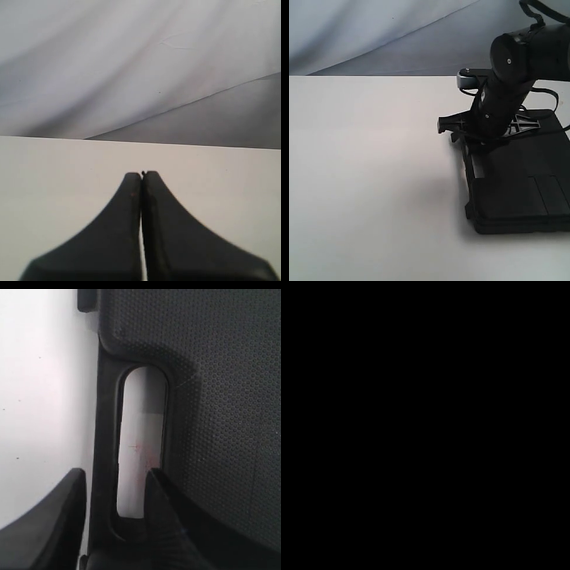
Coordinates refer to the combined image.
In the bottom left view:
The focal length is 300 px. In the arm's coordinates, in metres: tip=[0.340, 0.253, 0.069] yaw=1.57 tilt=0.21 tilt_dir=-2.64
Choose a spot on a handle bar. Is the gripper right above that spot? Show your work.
Handle bar: pixel (104, 428)
Going straight down, the gripper lands at: (121, 468)
Error right in the picture ≈ -0.009 m
Error up in the picture ≈ 0.023 m
Picture right, in the arm's axes = (cos(yaw), sin(yaw)) = (cos(1.57), sin(1.57)) = (0.001, 1.000)
Picture up, in the arm's axes = (-sin(yaw), cos(yaw)) = (-1.000, 0.001)
Move = error right × picture right + error up × picture up = -0.009 × (0.001, 1.000) + 0.023 × (-1.000, 0.001) = (-0.023, -0.009) m
Target = tip + move = (0.340, 0.253) + (-0.023, -0.009) = (0.317, 0.244) m
Distance to move = √((-0.023)² + (-0.009)²) = 0.025 m
Lined up (within 0.02 m)? 0.025 ≥ 0.02, so no
